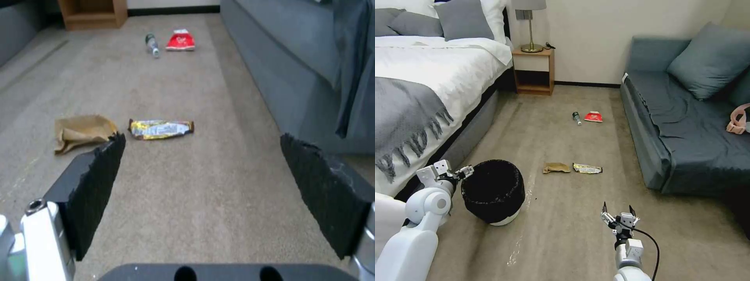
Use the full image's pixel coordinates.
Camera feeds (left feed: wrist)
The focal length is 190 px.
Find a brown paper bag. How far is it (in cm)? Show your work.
Location: (80, 130)
Edge pixels: (55, 137), (114, 124)
Size in the image = √((114 - 55)² + (137 - 124)²) = 60 px
Real size ≈ 16.1 cm
Depth = focal length × real size / size in the image = 190 × 16.1 / 60 = 51.0 cm
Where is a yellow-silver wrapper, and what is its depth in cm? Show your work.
Location: (161, 129)
Edge pixels: (128, 129), (193, 130)
Size in the image = √((193 - 128)² + (130 - 129)²) = 65 px
Real size ≈ 20.0 cm
Depth = focal length × real size / size in the image = 190 × 20.0 / 65 = 58.5 cm
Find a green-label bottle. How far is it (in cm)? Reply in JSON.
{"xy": [151, 44], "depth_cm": 100.4}
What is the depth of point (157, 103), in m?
0.700
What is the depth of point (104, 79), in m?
0.844
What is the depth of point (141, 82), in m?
0.812
